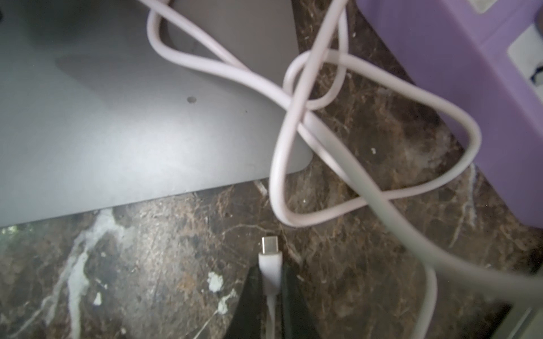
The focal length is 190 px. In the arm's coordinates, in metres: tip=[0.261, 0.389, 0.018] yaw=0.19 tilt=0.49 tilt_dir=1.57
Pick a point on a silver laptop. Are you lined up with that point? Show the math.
Silver laptop: at (121, 127)
Where the gripper would land: (271, 276)
Gap right in the picture ≈ -0.067 m
Gap up in the picture ≈ 0.067 m
Picture right, in the arm's axes = (cos(yaw), sin(yaw)) = (cos(0.19), sin(0.19)) = (0.982, 0.189)
Picture up, in the arm's axes = (-sin(yaw), cos(yaw)) = (-0.189, 0.982)
Move = gap right × picture right + gap up × picture up = -0.067 × (0.982, 0.189) + 0.067 × (-0.189, 0.982) = (-0.078, 0.053) m
Goal = tip + move = (0.261, 0.389) + (-0.078, 0.053) = (0.183, 0.442) m
Distance to move = √((-0.078)² + 0.053²) = 0.094 m
Lined up (within 0.02 m)? 0.094 ≥ 0.02, so no
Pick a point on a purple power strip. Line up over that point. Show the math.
Purple power strip: at (449, 44)
Where the gripper would land: (271, 276)
Gap right in the picture ≈ 0.071 m
Gap up in the picture ≈ 0.098 m
Picture right, in the arm's axes = (cos(yaw), sin(yaw)) = (cos(0.19), sin(0.19)) = (0.982, 0.189)
Picture up, in the arm's axes = (-sin(yaw), cos(yaw)) = (-0.189, 0.982)
Move = gap right × picture right + gap up × picture up = 0.071 × (0.982, 0.189) + 0.098 × (-0.189, 0.982) = (0.051, 0.110) m
Goal = tip + move = (0.261, 0.389) + (0.051, 0.110) = (0.312, 0.499) m
Distance to move = √(0.051² + 0.110²) = 0.121 m
Already lined up (within 0.02 m)? 0.121 ≥ 0.02, so no
